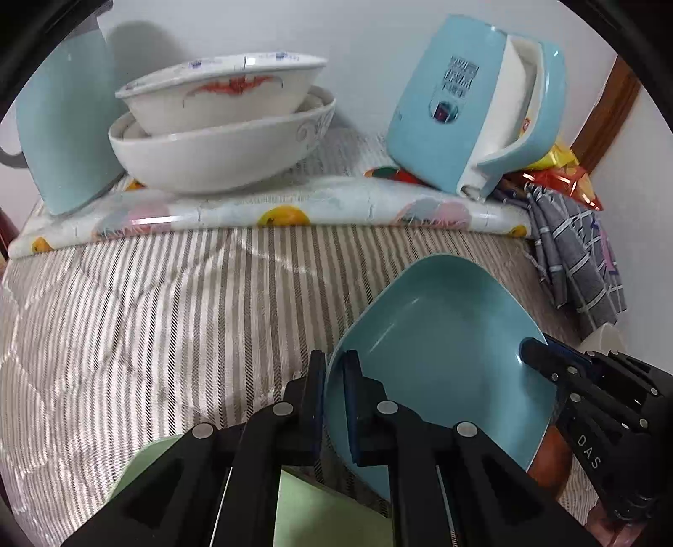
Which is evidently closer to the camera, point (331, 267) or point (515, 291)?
point (331, 267)

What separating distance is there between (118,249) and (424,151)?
28.9 centimetres

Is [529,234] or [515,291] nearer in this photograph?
[515,291]

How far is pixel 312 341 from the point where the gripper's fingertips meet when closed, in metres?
0.024

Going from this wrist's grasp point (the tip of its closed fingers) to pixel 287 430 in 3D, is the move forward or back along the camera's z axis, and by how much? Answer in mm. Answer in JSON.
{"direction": "back", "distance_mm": 58}

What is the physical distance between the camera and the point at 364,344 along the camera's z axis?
0.445 ft

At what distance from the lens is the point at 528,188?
21.3 centimetres

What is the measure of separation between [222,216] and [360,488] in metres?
0.191

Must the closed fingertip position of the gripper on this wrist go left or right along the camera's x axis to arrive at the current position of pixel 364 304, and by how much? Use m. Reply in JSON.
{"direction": "right", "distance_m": 0.021}

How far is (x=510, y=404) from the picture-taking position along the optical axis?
135 mm

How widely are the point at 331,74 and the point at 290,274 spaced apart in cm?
26.4

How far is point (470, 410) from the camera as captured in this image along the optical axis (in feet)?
0.457

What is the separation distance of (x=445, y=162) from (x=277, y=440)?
0.842 ft

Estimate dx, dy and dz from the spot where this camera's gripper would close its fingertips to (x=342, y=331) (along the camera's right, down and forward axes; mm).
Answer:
(6, -11, 26)

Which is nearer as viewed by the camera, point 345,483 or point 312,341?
point 345,483

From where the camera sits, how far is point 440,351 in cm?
15.0

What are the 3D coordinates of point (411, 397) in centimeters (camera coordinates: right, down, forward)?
(4.6, 6.1, 13.7)

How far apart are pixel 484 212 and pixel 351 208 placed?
135 mm

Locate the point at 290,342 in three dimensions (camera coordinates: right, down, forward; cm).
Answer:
(-2.5, 2.9, 14.7)

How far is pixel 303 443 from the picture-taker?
0.068m

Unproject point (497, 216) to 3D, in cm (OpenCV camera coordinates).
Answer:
(16.5, -7.6, 21.2)

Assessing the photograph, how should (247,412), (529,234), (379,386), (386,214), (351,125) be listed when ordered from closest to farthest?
(379,386), (247,412), (386,214), (529,234), (351,125)

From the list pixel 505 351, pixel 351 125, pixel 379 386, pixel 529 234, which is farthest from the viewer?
pixel 351 125

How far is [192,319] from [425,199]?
0.196 meters

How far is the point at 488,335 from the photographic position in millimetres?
154

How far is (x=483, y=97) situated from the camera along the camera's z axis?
14.8cm

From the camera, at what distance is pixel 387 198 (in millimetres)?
187
